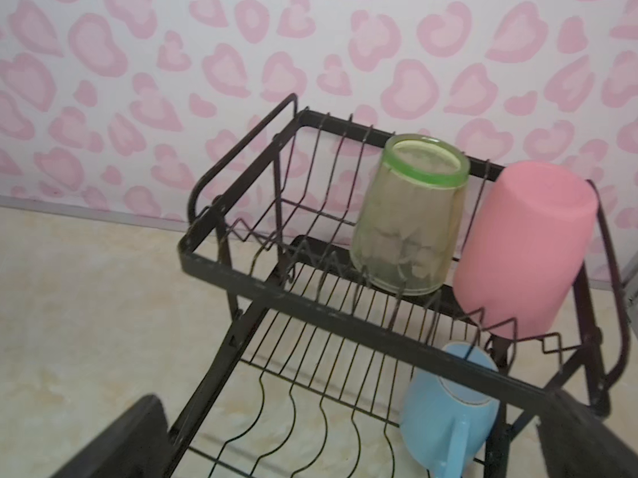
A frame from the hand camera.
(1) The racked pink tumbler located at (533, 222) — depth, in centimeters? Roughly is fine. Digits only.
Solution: 23
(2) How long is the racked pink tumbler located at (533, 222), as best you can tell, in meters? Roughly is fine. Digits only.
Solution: 0.11
